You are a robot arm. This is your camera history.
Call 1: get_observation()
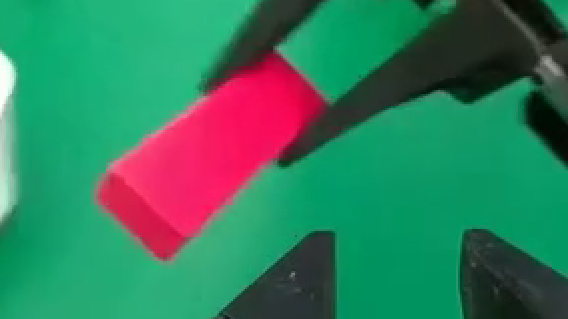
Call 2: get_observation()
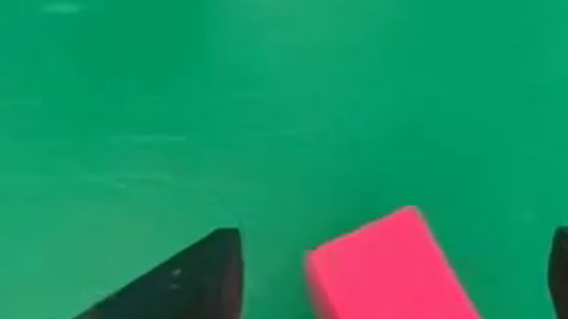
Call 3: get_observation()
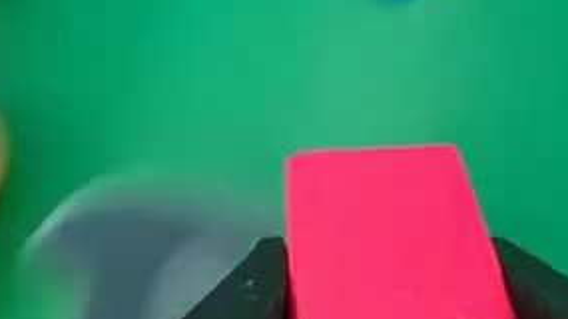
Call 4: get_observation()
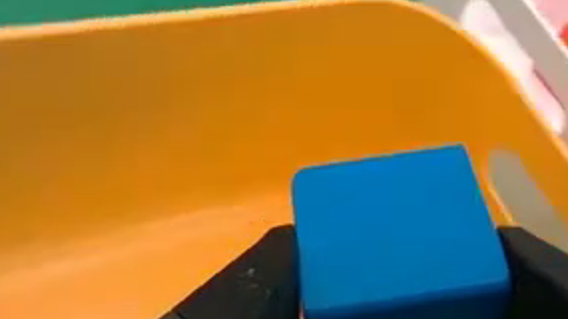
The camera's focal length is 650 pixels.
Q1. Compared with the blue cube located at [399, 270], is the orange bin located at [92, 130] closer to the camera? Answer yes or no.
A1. No

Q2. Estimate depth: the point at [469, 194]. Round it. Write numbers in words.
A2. Ten centimetres

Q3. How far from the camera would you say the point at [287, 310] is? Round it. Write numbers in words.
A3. Nine centimetres

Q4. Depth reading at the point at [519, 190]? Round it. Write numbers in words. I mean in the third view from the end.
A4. Nineteen centimetres

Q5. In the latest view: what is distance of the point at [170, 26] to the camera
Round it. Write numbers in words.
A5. Sixteen centimetres

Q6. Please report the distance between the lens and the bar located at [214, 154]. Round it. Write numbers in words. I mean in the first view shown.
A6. Sixteen centimetres

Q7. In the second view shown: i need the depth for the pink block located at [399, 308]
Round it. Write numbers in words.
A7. Fifteen centimetres

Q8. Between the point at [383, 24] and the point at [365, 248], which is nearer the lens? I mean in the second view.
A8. The point at [365, 248]

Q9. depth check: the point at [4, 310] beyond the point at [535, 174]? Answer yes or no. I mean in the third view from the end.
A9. No

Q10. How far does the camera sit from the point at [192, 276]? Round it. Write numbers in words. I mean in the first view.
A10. Thirty-three centimetres

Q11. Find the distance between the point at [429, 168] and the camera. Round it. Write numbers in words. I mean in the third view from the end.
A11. Nineteen centimetres

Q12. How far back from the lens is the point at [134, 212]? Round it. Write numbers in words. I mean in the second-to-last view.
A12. Twenty-five centimetres

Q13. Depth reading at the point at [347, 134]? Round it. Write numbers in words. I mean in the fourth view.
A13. Twenty-one centimetres

